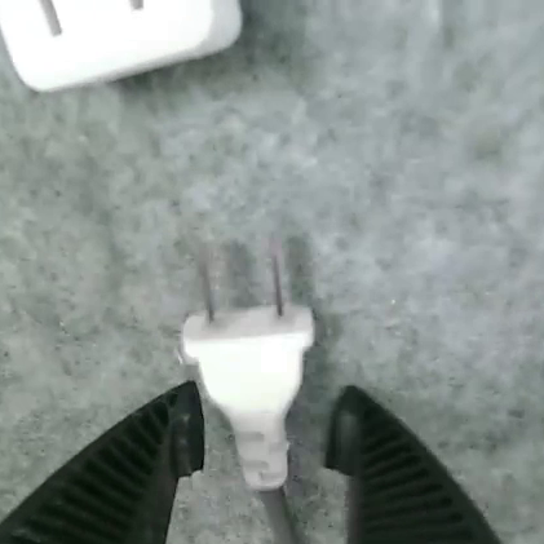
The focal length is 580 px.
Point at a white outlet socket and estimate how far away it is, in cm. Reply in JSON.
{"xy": [116, 32], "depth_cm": 7.7}
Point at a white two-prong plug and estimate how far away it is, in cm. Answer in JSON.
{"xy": [247, 366], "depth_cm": 10.9}
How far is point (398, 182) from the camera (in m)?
0.101
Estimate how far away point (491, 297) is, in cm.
10.8
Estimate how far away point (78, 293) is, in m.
0.122
